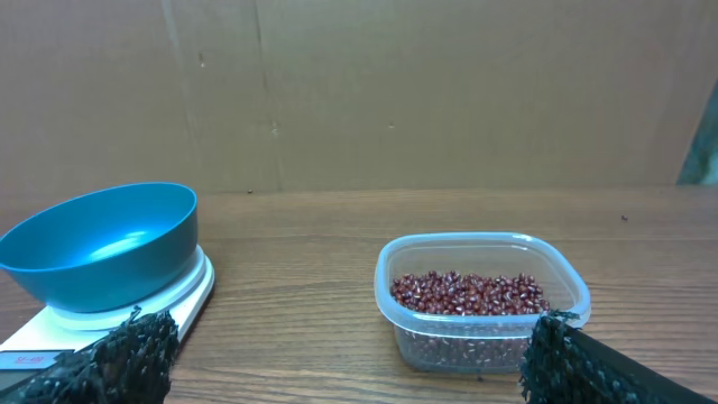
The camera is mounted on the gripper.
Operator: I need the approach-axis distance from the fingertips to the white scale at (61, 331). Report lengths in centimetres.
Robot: 17.6 cm
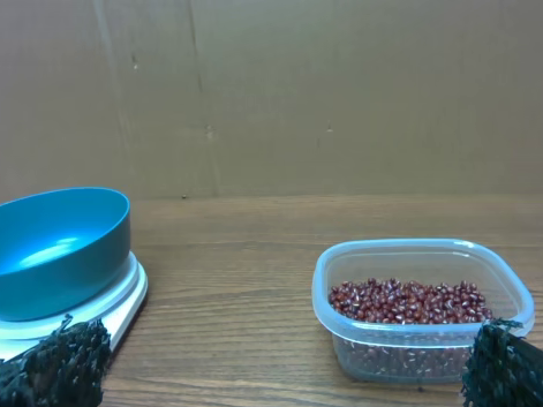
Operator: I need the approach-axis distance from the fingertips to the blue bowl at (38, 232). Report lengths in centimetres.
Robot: 29.3 cm
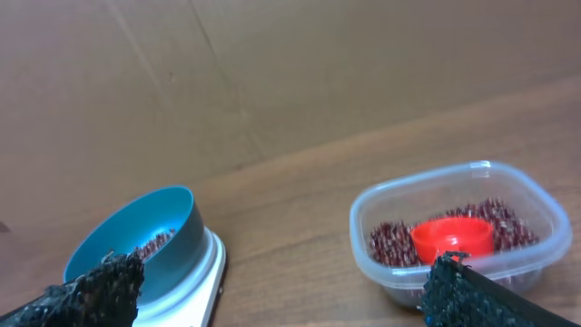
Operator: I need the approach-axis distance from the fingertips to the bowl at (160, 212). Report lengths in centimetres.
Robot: 30.0 cm
